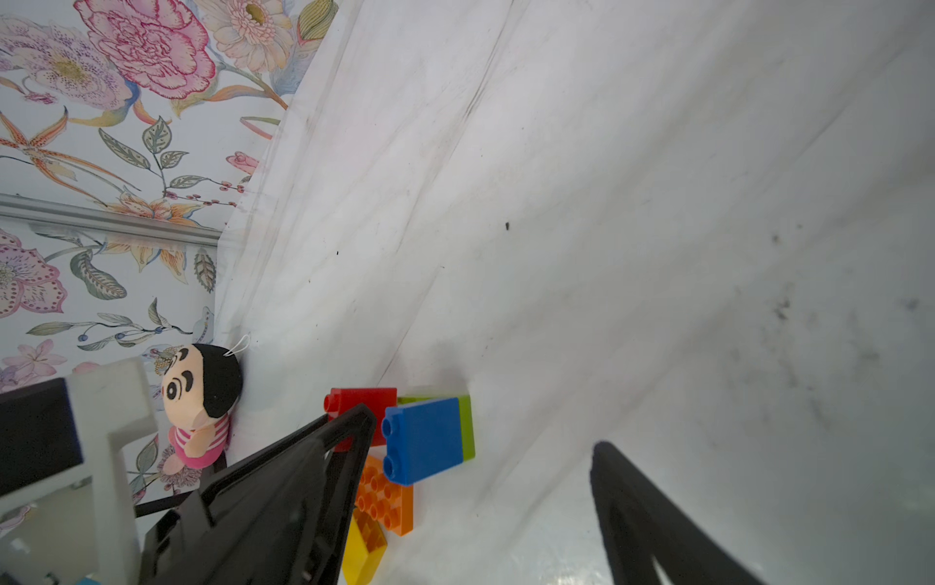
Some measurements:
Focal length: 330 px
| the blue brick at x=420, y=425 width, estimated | 3.8 centimeters |
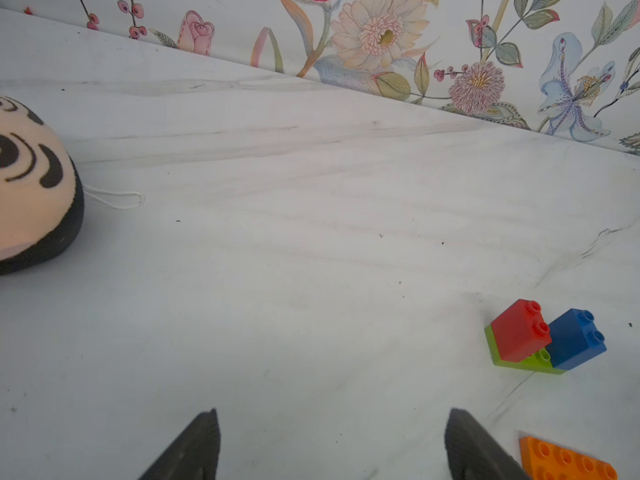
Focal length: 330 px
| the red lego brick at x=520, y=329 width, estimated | 4.1 centimeters |
